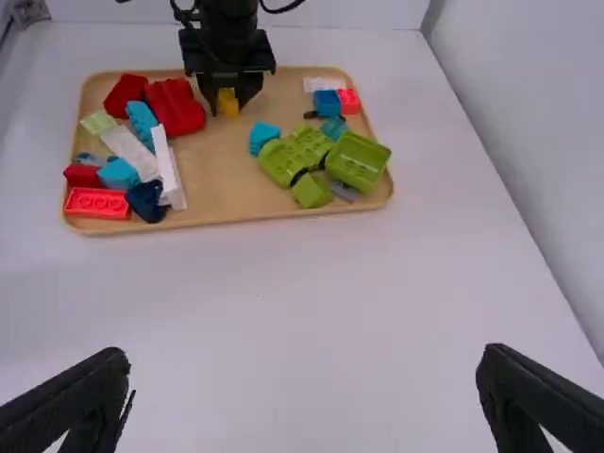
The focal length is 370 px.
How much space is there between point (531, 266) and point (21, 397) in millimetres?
496

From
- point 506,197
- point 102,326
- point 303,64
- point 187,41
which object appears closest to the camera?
point 102,326

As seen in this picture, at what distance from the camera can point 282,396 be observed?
1.088 ft

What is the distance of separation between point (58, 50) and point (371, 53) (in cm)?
48.9

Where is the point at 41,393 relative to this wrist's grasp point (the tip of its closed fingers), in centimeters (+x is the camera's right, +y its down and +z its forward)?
(-4.9, -0.5, -2.7)

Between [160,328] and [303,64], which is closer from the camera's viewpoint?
[160,328]

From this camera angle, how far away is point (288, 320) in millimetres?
369

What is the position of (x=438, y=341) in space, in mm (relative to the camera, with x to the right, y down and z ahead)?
(138, 113, 376)

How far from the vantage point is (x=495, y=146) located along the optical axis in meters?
0.552

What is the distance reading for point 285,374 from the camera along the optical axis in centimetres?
34.2

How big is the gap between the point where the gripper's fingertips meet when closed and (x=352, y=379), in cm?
27.7

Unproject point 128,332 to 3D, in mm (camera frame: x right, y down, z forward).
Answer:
(-163, 95, 345)

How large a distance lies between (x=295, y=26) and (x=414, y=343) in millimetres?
561

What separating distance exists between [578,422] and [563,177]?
18.75 inches

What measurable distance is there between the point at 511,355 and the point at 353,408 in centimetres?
28.5

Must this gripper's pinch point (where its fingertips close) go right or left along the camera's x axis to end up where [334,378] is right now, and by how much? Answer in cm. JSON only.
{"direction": "right", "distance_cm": 2.9}

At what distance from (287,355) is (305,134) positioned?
27.0 cm

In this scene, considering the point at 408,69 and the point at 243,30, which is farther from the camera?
the point at 408,69

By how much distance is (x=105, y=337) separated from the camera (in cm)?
34.0

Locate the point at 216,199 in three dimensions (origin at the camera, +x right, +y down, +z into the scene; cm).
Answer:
(-10.1, -3.6, 43.1)

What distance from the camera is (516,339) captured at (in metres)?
0.388

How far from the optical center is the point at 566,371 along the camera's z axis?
377 millimetres

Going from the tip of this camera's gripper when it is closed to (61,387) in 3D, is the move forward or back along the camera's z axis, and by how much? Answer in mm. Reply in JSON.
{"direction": "back", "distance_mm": 24}

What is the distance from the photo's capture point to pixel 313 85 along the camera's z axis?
0.552 metres

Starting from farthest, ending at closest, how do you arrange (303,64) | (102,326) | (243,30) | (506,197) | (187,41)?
(303,64) → (506,197) → (187,41) → (243,30) → (102,326)

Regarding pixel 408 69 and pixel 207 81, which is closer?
pixel 207 81

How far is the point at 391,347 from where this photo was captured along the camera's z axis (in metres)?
0.367
